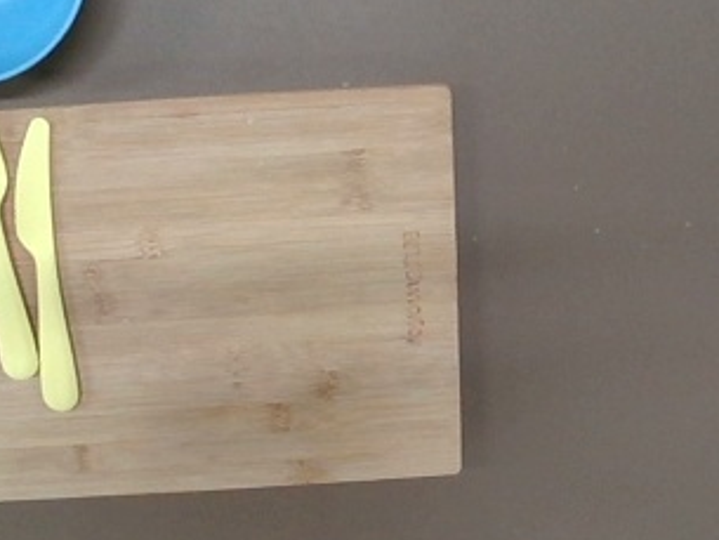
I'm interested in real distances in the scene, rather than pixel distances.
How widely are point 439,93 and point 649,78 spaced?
0.416ft

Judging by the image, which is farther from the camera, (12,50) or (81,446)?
(81,446)

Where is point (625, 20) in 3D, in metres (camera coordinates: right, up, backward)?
(0.154, 0.145, -0.533)

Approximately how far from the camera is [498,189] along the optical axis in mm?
548

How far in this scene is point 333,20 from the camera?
0.519m

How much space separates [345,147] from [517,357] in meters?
0.169

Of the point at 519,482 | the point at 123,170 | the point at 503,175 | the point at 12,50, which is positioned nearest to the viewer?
the point at 12,50

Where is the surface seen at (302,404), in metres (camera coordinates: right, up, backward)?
(-0.035, -0.080, -0.552)

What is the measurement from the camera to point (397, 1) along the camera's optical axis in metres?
0.520

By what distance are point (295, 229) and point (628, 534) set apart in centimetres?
29.2

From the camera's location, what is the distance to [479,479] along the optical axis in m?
0.586

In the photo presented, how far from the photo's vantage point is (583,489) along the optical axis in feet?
1.946

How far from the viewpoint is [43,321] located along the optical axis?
0.525 metres

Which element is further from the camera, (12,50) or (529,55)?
(529,55)

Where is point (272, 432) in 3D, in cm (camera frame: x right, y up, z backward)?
(-5.3, -9.8, -55.5)

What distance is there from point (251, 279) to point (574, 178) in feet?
0.658

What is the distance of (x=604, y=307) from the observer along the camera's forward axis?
0.569 meters

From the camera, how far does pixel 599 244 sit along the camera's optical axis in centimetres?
56.0

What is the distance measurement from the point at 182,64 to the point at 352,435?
242 mm

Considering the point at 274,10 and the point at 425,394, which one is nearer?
the point at 274,10

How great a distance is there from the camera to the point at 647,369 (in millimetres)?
580

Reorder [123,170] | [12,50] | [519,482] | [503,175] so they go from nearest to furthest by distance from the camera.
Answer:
[12,50] → [123,170] → [503,175] → [519,482]

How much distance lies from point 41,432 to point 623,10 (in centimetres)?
42.5
